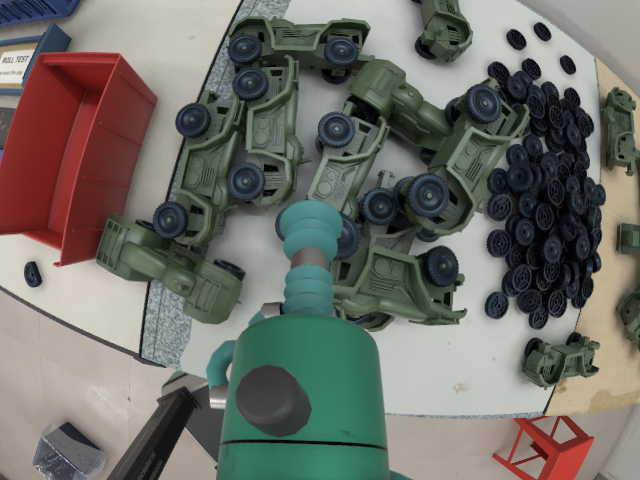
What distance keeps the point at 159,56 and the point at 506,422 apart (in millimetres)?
2034

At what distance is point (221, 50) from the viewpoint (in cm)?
37.5

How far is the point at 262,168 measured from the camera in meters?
0.339

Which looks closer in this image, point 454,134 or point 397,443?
point 454,134

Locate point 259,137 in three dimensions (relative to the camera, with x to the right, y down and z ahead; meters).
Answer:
(-0.067, -0.114, 0.334)

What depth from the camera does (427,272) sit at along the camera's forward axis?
0.292 metres

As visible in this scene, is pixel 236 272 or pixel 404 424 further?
pixel 404 424

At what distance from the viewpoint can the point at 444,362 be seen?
16.37 inches

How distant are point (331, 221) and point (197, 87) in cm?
36.7

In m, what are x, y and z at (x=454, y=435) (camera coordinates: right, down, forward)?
(0.686, 0.998, 1.289)

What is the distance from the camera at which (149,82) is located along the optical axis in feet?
1.200

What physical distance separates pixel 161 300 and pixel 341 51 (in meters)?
0.390

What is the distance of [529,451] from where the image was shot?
135.4 cm

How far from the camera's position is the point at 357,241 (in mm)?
270

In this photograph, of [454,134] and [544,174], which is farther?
[544,174]

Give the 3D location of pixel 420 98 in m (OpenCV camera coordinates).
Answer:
(0.114, -0.161, 0.321)

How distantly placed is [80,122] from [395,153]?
1.530ft

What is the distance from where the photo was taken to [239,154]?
0.382 m

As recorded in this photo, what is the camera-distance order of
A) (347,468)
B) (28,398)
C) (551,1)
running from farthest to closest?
(28,398) > (551,1) > (347,468)

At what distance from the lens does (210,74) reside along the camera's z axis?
1.230 ft

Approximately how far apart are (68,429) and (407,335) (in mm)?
1809

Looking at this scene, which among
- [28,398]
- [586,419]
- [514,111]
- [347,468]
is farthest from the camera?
[586,419]

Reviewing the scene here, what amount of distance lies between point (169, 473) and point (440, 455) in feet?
4.614
